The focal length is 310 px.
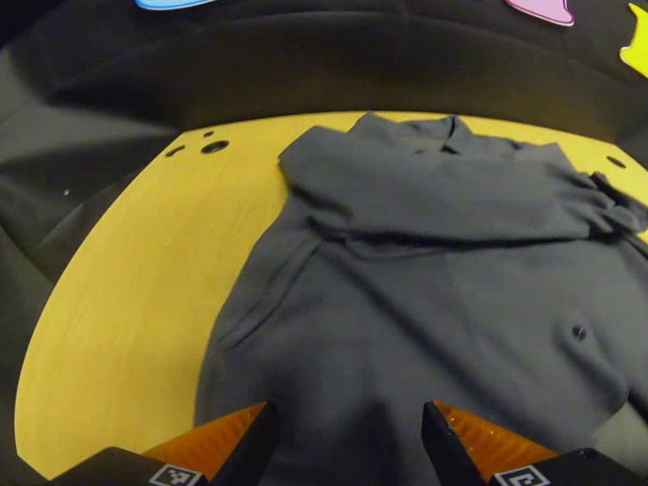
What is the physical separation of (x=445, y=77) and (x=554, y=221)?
39.8cm

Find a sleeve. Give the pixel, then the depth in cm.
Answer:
(448, 198), 26.0 cm

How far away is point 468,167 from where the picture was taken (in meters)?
0.345

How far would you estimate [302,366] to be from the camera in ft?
0.622

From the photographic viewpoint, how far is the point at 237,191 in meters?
0.376

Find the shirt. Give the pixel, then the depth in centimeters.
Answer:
[448,307], 20.9 centimeters

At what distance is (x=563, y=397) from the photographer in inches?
5.31

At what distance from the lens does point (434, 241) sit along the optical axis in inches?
9.46

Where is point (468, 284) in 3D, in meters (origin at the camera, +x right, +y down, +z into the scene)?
(0.117, 0.037, 0.223)

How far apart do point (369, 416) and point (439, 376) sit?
0.182 feet

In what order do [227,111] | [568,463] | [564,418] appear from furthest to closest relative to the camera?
1. [227,111]
2. [564,418]
3. [568,463]

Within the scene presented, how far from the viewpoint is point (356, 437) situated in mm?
147

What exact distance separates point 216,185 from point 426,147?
31.1 centimetres

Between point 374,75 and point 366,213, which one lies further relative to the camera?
point 374,75

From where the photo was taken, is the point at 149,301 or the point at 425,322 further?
the point at 149,301

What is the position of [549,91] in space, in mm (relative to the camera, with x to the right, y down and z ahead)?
(444, -380, 419)

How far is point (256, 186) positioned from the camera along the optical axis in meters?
0.379

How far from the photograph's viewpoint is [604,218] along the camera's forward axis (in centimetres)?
21.5

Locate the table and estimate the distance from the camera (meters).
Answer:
(128, 307), 0.248 meters

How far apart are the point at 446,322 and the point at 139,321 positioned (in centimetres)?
26.4
